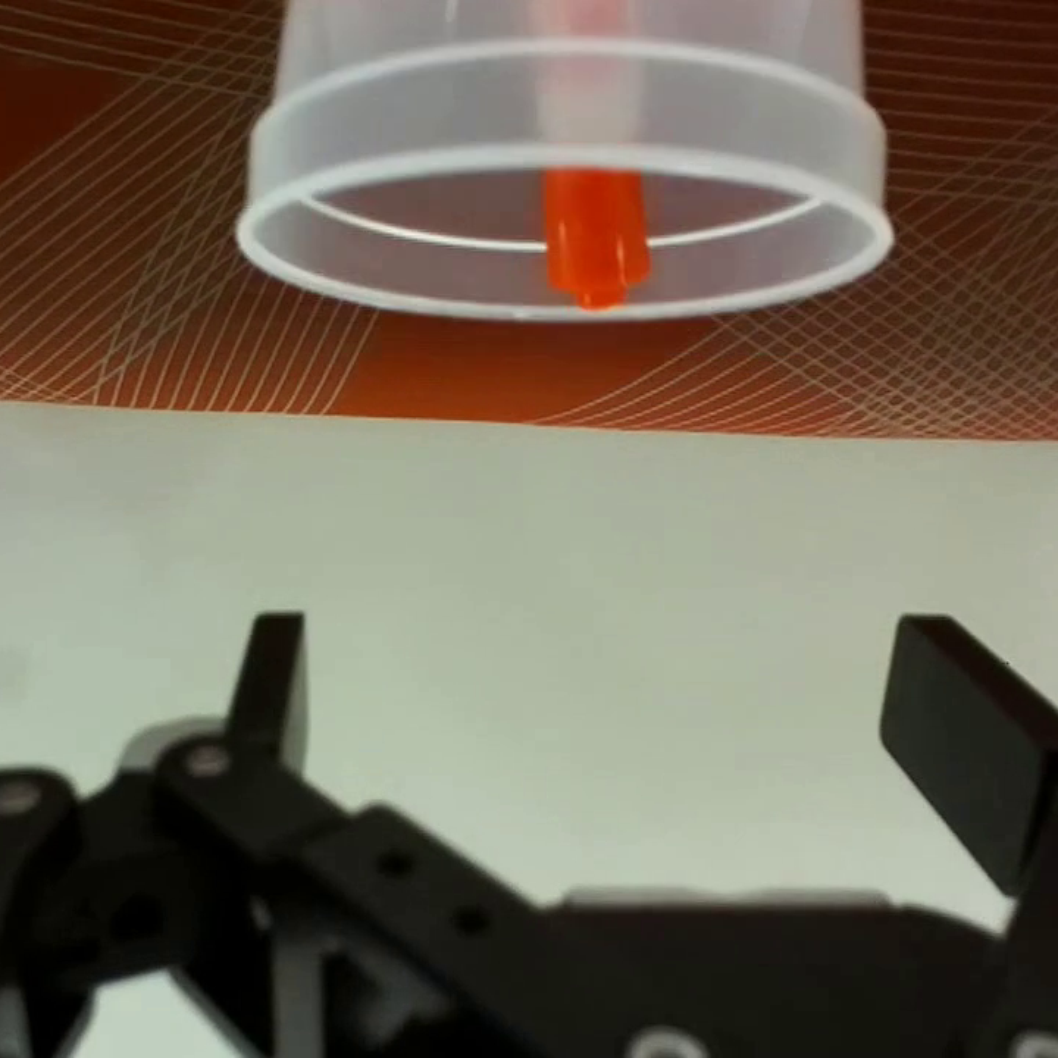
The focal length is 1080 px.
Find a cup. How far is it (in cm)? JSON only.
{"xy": [412, 118], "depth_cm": 12.3}
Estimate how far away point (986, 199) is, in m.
0.84
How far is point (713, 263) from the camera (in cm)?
18.5
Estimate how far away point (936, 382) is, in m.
0.87
